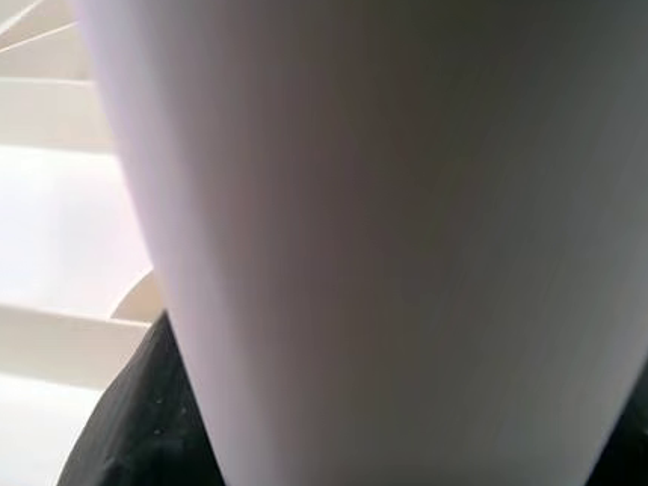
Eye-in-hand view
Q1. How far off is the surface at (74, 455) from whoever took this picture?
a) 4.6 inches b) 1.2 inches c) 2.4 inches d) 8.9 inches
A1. c) 2.4 inches

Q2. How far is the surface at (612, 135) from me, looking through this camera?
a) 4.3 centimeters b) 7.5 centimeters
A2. a) 4.3 centimeters

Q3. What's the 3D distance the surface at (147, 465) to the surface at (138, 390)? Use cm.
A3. 0.8 centimeters.

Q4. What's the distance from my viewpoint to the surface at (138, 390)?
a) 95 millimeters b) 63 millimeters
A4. b) 63 millimeters

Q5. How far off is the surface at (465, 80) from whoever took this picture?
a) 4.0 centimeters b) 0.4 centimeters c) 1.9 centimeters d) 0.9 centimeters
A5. a) 4.0 centimeters

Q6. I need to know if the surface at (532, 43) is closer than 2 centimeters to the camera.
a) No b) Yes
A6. a) No

